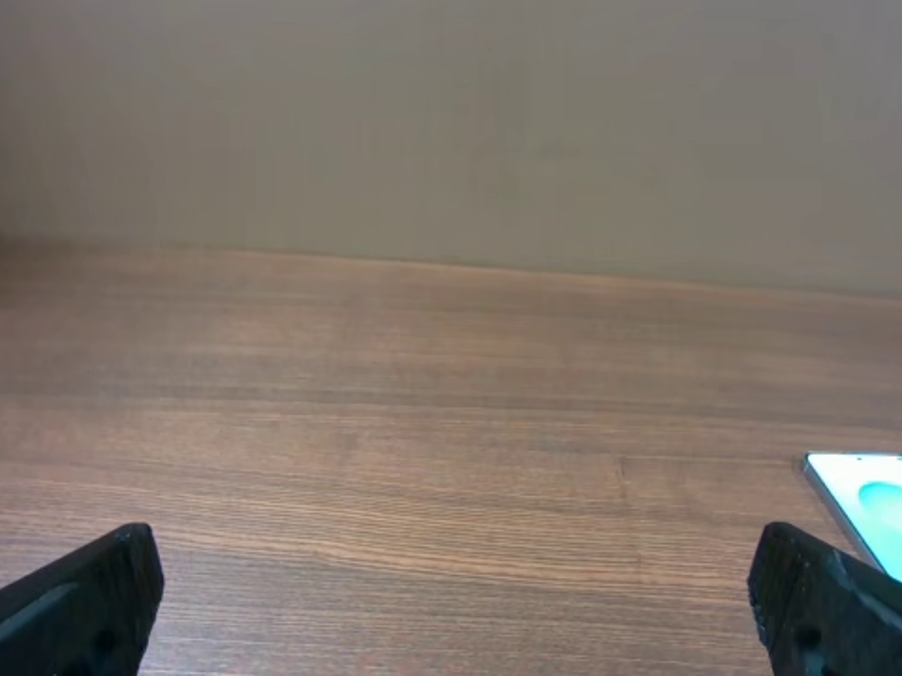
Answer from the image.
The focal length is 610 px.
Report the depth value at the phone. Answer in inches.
13.2 inches

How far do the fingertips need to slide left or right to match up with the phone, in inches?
right by 9.6 inches

